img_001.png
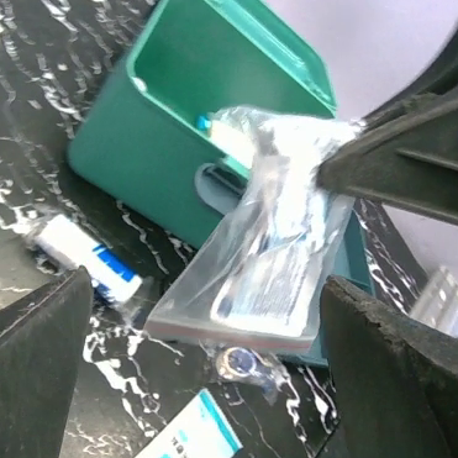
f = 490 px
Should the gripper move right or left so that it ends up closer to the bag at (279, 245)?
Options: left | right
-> right
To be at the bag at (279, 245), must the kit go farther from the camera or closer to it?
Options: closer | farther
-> closer
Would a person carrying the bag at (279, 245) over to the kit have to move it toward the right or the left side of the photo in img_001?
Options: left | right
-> left
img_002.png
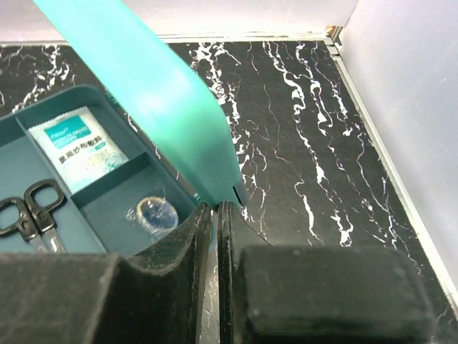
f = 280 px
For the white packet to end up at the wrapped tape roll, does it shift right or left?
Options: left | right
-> right
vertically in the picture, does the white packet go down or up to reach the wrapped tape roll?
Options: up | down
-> down
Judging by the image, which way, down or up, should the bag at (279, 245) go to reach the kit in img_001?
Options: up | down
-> up
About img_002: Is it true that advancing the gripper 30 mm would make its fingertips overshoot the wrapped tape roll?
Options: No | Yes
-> No
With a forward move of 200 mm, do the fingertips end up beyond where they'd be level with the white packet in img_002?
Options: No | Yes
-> Yes
